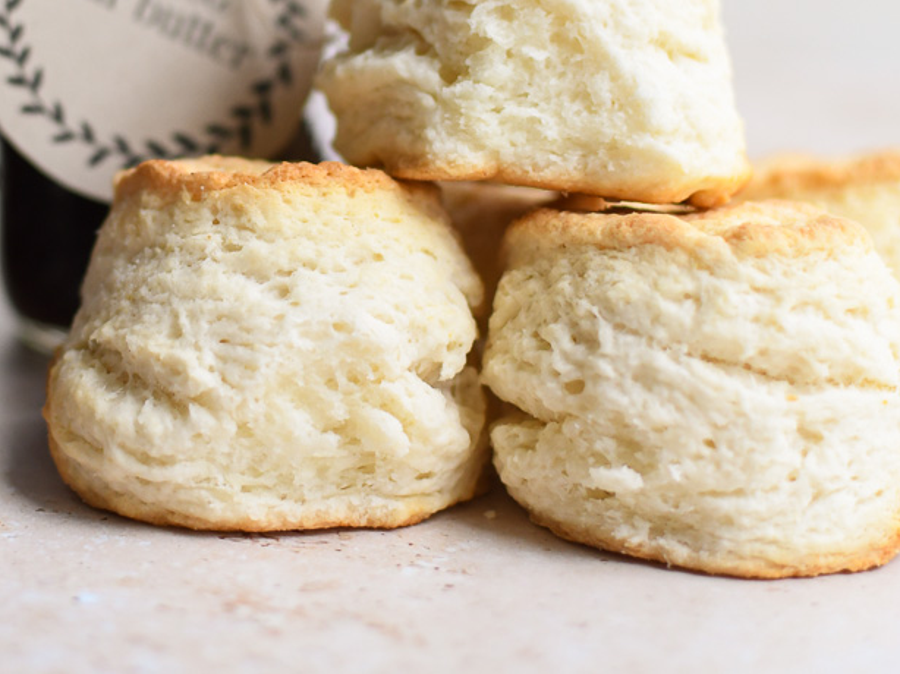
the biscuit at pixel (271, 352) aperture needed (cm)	6.0
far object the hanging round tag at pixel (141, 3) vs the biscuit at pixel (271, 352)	hanging round tag
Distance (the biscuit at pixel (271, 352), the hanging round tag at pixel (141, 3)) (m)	0.110
